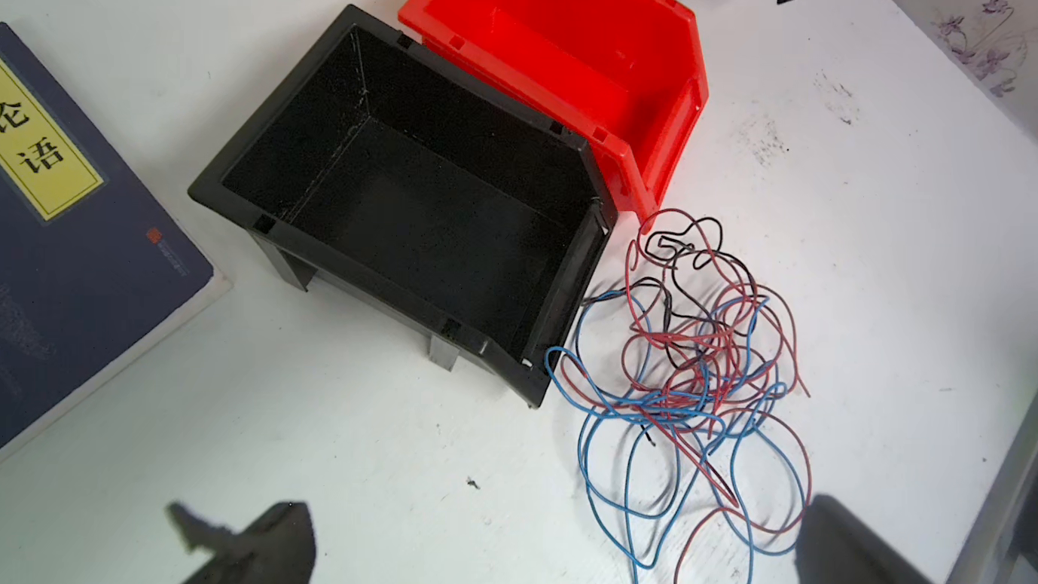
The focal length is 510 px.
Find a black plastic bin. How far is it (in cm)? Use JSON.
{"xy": [397, 182], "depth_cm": 31.3}
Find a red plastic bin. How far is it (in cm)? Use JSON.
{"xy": [528, 10], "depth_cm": 36.4}
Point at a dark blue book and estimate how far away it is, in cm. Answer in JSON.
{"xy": [20, 267], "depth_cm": 24.3}
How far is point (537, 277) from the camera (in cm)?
31.5
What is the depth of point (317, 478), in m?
0.252
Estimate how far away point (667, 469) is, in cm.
29.7
